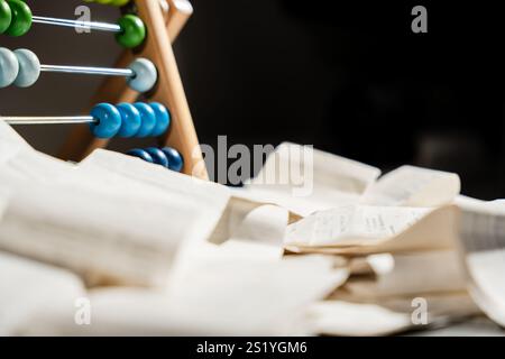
The camera is separated from the green bead at (131,31) by 49.6 cm.
The straight-line distance between the light blue bead at (27,67) and the blue bead at (106,120) is 4.7 cm.
Between the blue bead at (106,120) and the spot at (359,149), the lens is nearest to the blue bead at (106,120).
distance from the green bead at (131,31) to the spot at (360,76) is roughly 19.2 cm
Of the spot at (360,76) and the light blue bead at (27,67), the more remote from the camera is the spot at (360,76).
The spot at (129,239) lies at roughly 27.9 cm from the camera.
